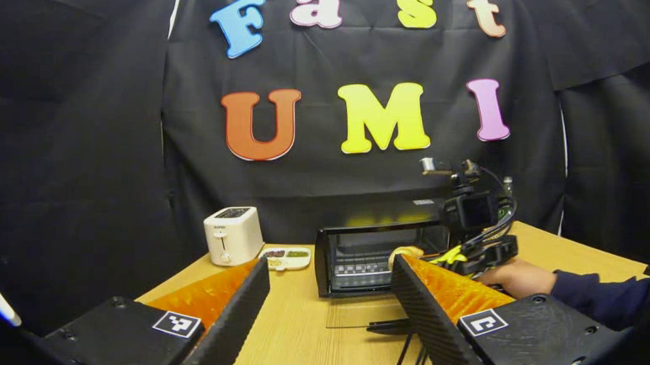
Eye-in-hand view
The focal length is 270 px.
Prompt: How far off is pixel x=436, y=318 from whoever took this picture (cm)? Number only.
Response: 8.7

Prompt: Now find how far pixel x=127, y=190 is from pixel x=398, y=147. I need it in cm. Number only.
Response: 103.5

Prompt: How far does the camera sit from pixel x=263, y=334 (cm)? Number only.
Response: 41.4

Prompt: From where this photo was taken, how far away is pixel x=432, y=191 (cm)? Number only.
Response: 98.2

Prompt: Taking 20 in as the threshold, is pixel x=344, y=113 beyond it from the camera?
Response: Yes.

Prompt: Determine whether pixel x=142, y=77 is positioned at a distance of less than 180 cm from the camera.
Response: Yes.

